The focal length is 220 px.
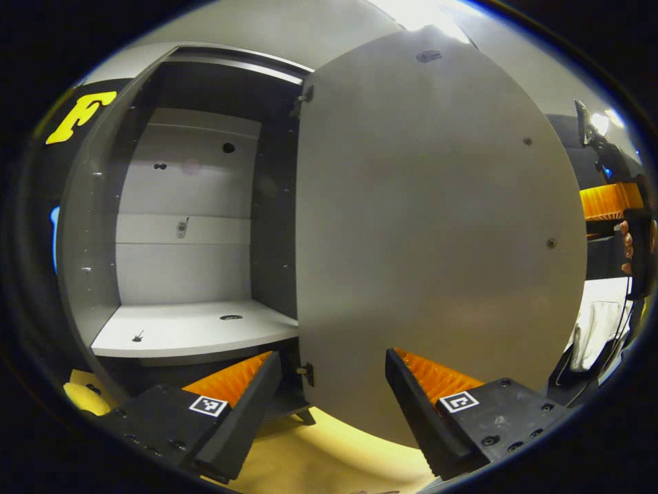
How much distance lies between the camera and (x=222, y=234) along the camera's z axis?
529 millimetres

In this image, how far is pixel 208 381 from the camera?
0.085m

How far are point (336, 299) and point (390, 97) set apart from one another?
0.316 m

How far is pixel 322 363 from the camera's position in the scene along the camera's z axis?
31.1 cm

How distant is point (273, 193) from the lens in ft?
1.505

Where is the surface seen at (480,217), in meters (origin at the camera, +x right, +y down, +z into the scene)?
(0.131, -0.030, 0.156)

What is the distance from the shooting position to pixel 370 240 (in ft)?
0.811

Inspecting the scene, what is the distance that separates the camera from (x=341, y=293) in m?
0.282

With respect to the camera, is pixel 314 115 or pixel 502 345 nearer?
pixel 502 345

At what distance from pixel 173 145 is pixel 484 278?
711 mm

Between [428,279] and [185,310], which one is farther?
[185,310]

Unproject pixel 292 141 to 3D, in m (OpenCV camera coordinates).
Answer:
(-0.076, -0.248, 0.403)

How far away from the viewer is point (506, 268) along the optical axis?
138mm

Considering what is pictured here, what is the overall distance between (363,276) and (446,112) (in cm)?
23.4

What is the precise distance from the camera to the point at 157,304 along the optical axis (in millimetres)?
402

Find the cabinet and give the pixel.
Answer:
(97, 226)

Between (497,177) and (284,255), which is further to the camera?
(284,255)

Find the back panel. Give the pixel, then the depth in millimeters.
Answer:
(186, 206), 468 millimeters

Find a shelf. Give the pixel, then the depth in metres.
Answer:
(192,329), 0.292 metres

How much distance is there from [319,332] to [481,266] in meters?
0.253
